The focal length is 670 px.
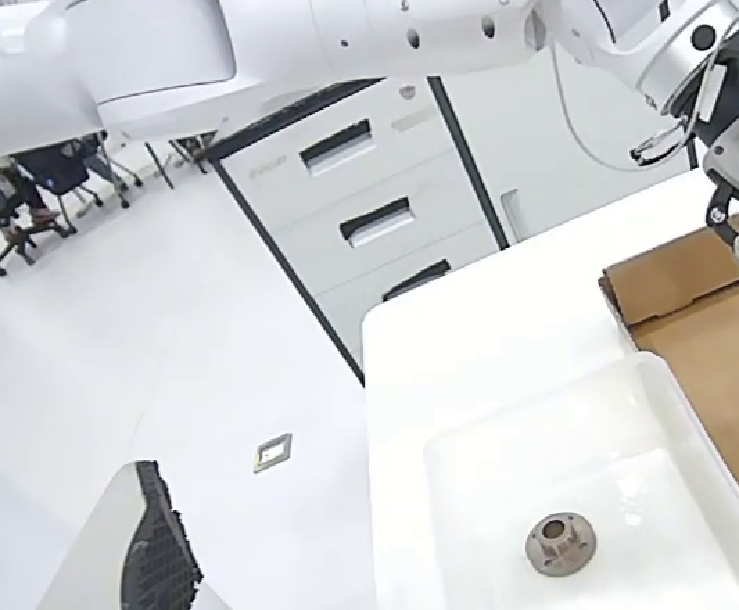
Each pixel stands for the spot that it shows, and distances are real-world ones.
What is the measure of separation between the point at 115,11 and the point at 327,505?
55.64 inches

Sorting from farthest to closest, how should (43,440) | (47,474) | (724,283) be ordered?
(43,440), (47,474), (724,283)

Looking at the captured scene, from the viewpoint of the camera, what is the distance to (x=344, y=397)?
6.731 ft

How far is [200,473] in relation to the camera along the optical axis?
2.114m

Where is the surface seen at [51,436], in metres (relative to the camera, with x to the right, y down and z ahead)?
(-1.251, 0.534, 2.870)

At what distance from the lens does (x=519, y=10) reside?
16.99 inches

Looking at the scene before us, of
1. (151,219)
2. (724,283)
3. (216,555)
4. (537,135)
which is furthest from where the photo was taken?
(151,219)

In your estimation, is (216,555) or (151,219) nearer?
(216,555)

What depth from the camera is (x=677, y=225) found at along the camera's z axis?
770mm

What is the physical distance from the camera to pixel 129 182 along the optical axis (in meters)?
5.718

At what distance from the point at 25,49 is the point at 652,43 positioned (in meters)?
0.370

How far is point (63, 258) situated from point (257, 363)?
3.126 m

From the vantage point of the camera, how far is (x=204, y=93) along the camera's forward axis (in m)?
0.466

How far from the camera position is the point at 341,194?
1174mm

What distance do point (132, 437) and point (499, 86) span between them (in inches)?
77.00

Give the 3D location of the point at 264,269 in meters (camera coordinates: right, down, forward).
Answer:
(-0.478, -0.136, 3.192)

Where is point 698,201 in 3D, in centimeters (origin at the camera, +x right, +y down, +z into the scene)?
(39.1, -13.2, 78.9)

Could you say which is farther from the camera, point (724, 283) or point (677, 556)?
point (724, 283)

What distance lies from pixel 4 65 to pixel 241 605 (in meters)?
1.389

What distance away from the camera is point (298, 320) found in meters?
2.603

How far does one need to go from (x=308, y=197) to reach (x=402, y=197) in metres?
0.151

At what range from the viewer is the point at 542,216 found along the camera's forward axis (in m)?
1.189

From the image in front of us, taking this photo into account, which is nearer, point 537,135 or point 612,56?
point 612,56
